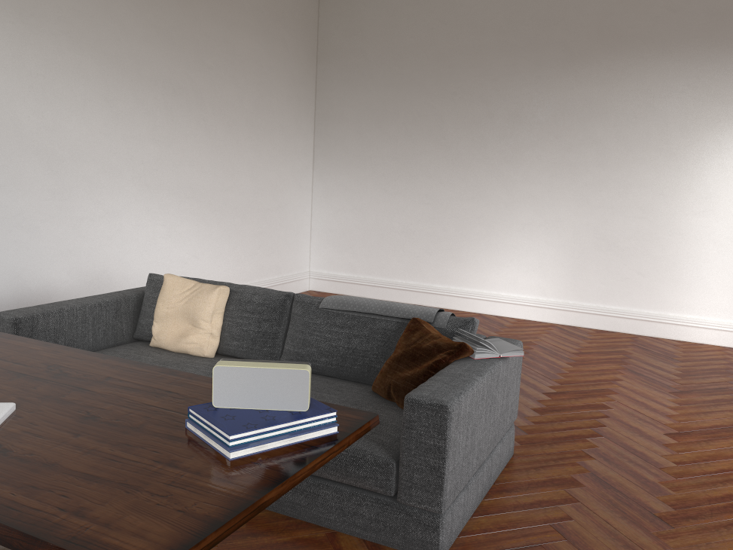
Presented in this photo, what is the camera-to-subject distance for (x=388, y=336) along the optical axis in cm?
356

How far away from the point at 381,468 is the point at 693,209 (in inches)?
203

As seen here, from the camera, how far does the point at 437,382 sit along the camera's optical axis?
276 centimetres

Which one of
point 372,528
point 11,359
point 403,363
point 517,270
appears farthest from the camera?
point 517,270

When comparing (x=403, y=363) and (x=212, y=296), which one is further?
(x=212, y=296)

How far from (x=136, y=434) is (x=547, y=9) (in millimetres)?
6478

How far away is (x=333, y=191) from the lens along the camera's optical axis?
8.22m

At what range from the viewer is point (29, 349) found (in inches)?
101

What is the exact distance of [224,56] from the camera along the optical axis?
655 centimetres

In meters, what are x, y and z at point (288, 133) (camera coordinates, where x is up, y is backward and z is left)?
(1.63, -7.72, 0.90)

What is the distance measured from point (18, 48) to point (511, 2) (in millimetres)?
4796

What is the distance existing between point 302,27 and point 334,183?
183 centimetres

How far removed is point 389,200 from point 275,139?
1494mm

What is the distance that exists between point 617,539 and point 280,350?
2.00 meters

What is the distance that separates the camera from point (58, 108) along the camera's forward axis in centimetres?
493

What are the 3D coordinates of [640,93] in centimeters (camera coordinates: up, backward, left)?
(179, -661, -270)

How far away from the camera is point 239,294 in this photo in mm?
4020

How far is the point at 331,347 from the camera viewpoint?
3674mm

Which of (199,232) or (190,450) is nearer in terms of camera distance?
(190,450)

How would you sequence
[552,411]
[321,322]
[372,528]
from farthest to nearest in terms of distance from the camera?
[552,411], [321,322], [372,528]

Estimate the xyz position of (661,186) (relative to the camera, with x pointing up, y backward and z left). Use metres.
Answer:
(0.87, -6.62, -2.92)

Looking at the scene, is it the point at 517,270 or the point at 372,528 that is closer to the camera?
the point at 372,528

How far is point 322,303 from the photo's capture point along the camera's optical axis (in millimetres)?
3774
